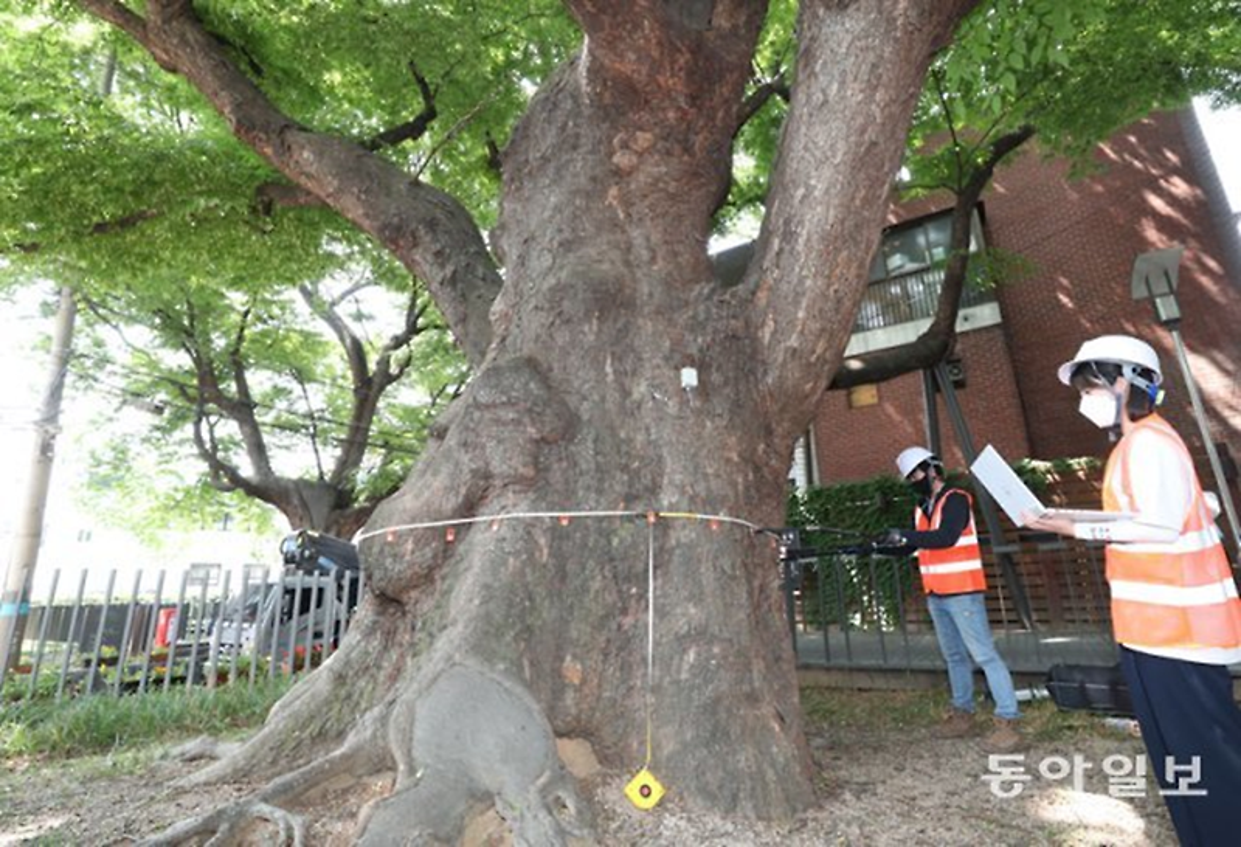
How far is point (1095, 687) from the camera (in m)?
2.955
